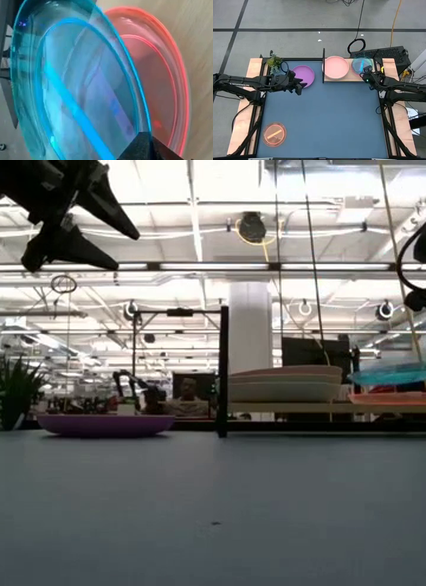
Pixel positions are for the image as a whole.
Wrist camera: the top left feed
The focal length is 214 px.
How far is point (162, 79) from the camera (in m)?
0.147
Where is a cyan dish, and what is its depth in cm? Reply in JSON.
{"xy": [75, 89], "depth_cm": 16.3}
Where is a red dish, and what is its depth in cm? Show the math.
Position in the image: (167, 92)
Edges: (132, 6), (186, 141)
Size in the image = sqrt((186 - 132)**2 + (141 - 6)**2) = 145 px
Physical size ~ 10.7 cm
Distance from the camera = focal length * physical size / size in the image = 214 * 10.7 / 145 = 15.8 cm
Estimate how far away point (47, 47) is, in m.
0.170
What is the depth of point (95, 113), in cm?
15.5
